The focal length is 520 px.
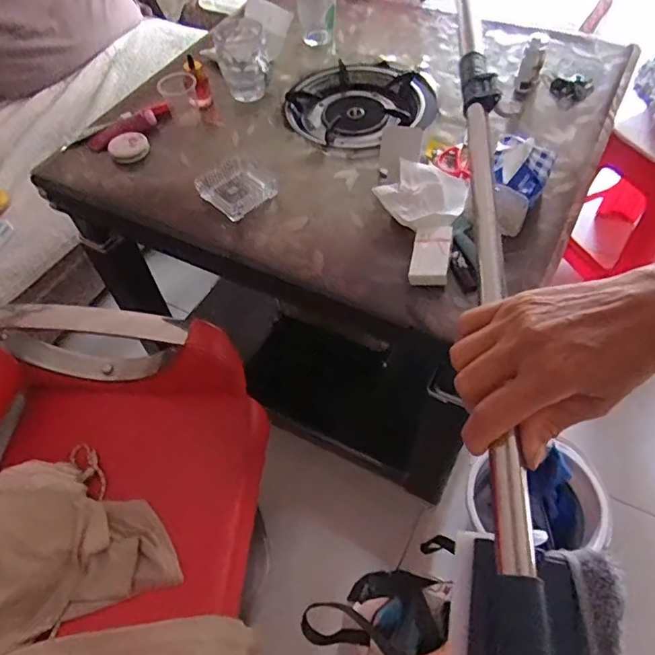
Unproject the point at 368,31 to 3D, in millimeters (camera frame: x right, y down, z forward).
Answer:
(98, -713, 1245)

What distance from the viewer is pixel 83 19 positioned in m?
1.628

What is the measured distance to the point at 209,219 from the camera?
88.0 cm

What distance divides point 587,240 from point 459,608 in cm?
192.3

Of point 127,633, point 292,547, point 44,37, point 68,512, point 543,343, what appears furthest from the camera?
point 44,37

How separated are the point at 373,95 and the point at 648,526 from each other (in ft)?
3.887

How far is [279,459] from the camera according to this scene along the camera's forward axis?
132.0 centimetres

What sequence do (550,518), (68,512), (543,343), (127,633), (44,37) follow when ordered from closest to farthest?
(543,343), (127,633), (68,512), (550,518), (44,37)

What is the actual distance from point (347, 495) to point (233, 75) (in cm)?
97.8

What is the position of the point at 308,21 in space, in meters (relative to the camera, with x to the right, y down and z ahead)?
(-0.042, -0.677, 1.140)

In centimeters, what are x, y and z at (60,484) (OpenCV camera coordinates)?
(-45.2, 26.6, 87.6)

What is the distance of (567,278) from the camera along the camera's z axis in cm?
155.4

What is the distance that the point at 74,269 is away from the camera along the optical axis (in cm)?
143.4

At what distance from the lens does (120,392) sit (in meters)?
0.996

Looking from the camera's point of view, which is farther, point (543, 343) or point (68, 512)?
point (68, 512)

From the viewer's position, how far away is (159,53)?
1769mm

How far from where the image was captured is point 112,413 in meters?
0.978

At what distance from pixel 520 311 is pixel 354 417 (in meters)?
1.031

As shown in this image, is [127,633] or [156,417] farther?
[156,417]

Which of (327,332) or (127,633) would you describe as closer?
(127,633)

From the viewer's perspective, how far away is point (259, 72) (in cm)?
97.2

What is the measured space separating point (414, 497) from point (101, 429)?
733 mm

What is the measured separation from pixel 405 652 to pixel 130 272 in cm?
99.0
